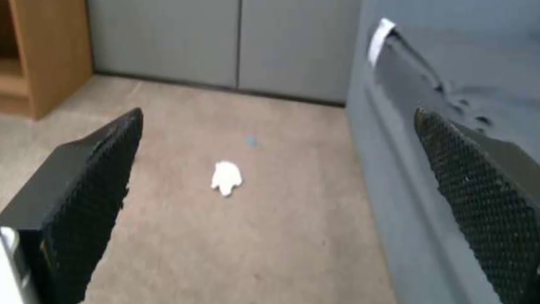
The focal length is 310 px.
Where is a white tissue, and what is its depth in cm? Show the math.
Location: (226, 178)
Edge pixels: (212, 175), (241, 182)
Apparent size = sqrt((241 - 212)^2 + (182 - 175)^2) = 30 px
True size ≈ 7.4 cm
Distance = focal length * true size / apparent size = 310 * 7.4 / 30 = 76.5 cm
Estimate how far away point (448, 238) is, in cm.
41.0
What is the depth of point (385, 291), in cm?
56.0
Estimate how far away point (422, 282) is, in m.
0.47
